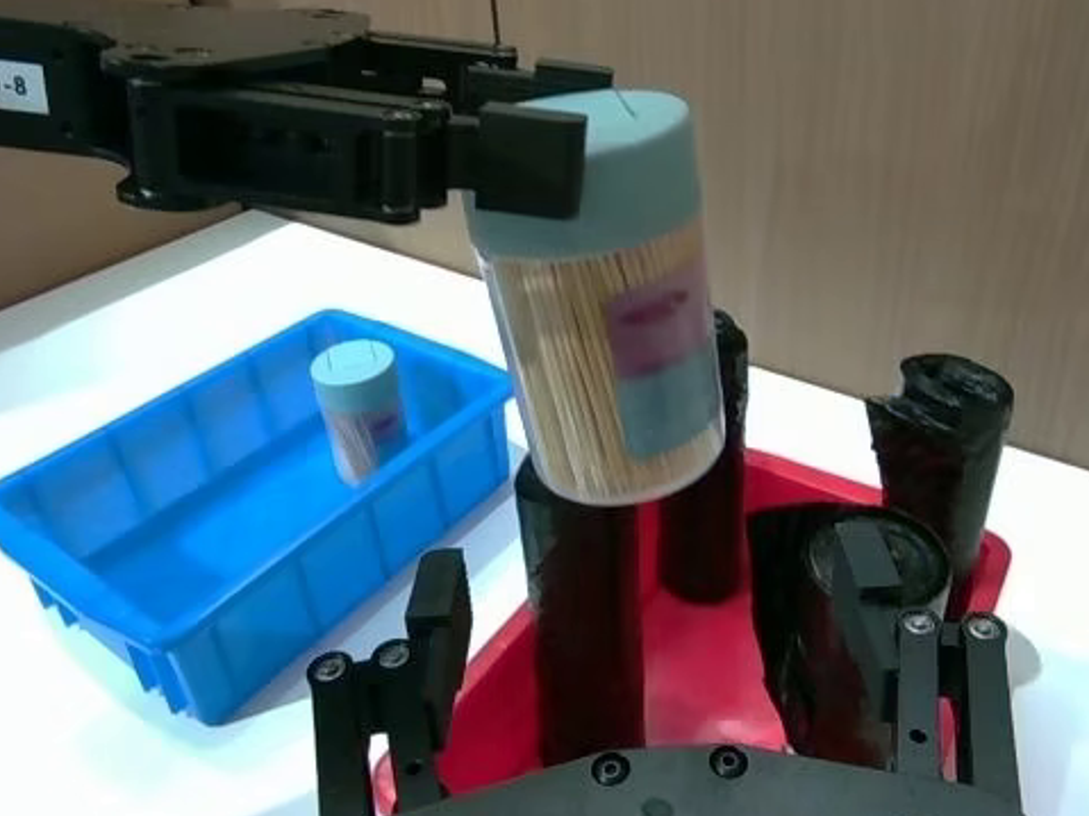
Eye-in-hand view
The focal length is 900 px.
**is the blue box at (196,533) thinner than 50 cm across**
yes

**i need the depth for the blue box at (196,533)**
Around 52.8 cm.

